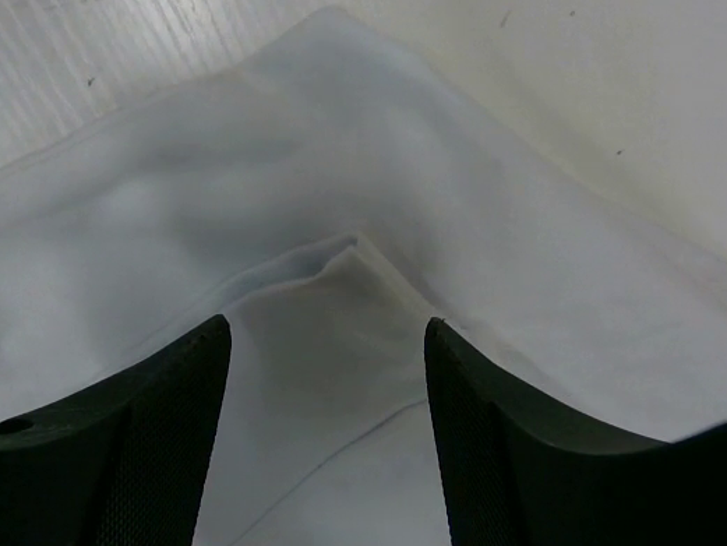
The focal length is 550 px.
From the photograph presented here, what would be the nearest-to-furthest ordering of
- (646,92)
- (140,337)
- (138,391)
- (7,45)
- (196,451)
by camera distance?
(138,391), (196,451), (7,45), (140,337), (646,92)

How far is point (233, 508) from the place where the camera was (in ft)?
0.661

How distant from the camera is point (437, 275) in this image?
0.636 feet

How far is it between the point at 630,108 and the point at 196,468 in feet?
0.596

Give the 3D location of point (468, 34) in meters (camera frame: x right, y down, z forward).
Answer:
(0.033, -0.076, 0.172)

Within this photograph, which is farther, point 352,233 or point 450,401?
point 352,233

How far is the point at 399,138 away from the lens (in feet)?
0.577

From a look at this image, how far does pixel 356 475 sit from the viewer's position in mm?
211

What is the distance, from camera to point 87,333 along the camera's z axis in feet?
0.554

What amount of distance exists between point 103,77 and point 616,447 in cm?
15.3

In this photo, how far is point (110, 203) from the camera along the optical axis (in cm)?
15.9

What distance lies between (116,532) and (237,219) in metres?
0.108

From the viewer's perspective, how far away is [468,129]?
0.181 meters

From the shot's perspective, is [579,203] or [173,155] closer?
[173,155]

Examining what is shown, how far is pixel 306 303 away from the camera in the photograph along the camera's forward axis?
183mm

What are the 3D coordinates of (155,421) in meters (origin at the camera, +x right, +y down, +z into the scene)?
(-0.034, 0.024, 0.090)

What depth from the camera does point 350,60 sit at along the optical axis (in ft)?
0.541

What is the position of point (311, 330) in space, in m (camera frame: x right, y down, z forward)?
(-0.017, 0.019, 0.185)

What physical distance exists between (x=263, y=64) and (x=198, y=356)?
0.297 ft

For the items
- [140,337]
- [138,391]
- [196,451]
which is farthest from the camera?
[140,337]

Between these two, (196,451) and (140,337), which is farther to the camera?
(140,337)

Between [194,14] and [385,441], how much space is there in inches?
6.27

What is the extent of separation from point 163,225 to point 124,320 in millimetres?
33
